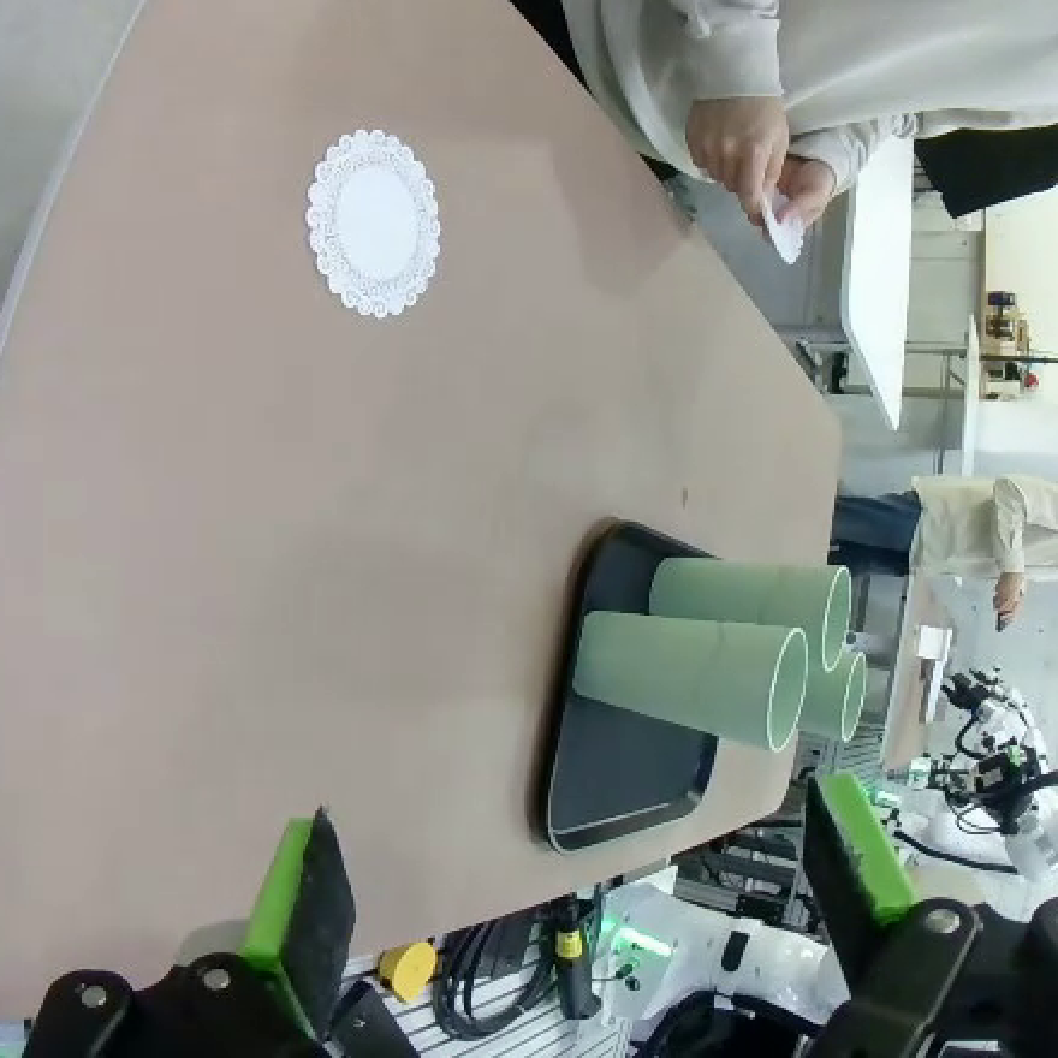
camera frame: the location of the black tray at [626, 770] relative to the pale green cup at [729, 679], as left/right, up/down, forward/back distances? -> Left by 0.06m, down by 0.12m and forward by 0.18m.
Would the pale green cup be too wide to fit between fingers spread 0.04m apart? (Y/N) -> Y.
